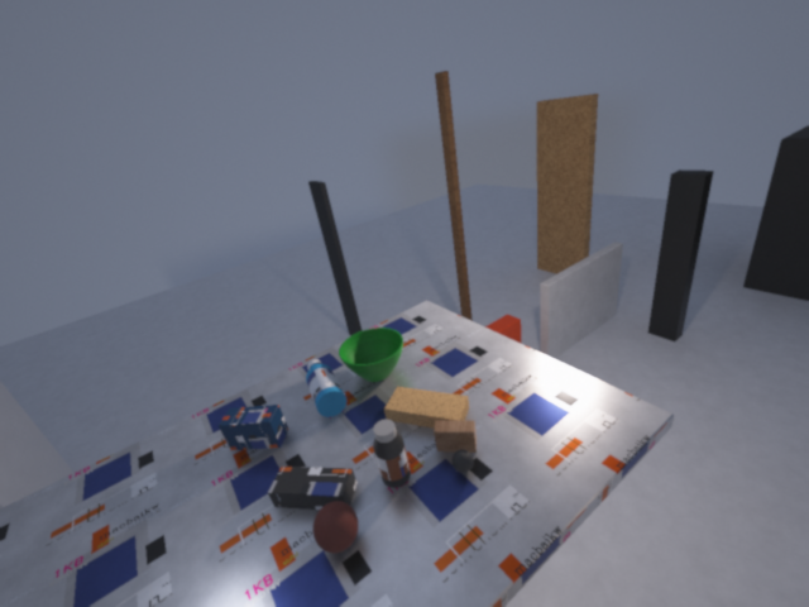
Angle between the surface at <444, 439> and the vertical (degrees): 0 deg
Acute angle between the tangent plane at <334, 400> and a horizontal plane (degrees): 90 deg
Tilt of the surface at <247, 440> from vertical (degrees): 0 deg
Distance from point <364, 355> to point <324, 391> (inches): 6 in
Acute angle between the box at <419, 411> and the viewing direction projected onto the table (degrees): 63 deg
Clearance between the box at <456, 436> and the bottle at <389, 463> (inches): 2 in
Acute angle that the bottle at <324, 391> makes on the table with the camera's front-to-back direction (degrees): 20 deg
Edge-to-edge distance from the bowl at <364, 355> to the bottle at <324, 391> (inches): 1 in
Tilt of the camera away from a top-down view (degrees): 63 deg
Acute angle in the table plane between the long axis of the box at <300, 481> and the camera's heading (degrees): 76 deg
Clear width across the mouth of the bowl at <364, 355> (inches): 5 in
